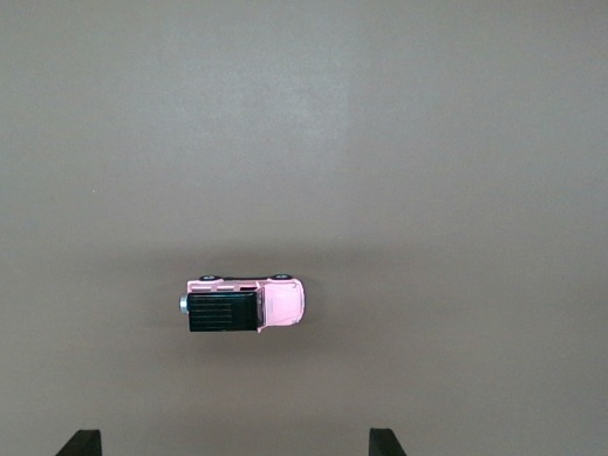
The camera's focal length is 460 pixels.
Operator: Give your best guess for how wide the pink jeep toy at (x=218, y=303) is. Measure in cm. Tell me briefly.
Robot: roughly 5.4 cm
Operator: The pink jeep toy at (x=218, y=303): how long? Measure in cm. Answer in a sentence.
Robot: It measures roughly 13.1 cm.
